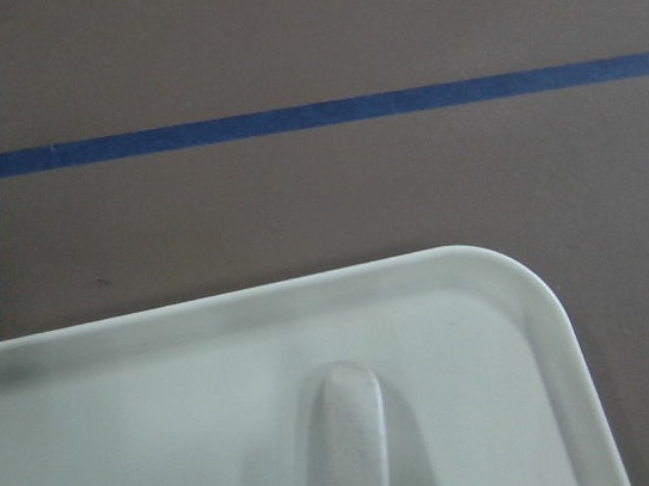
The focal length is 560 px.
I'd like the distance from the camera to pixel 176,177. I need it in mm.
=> 199 mm.
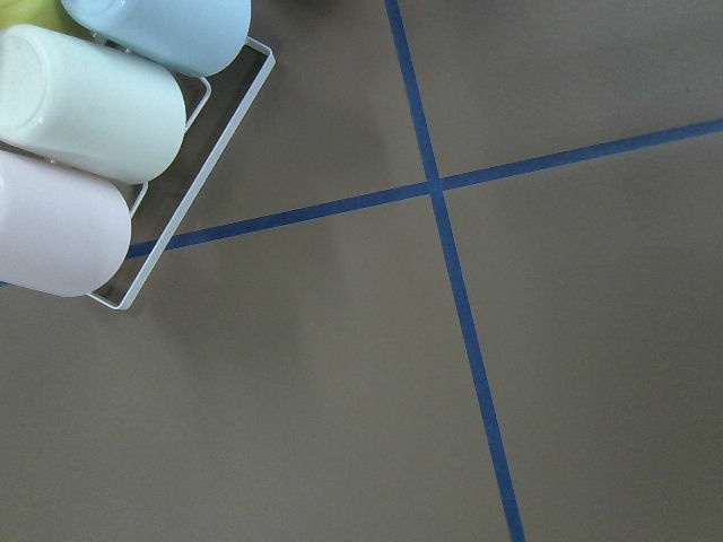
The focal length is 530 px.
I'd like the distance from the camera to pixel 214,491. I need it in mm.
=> 375 mm.
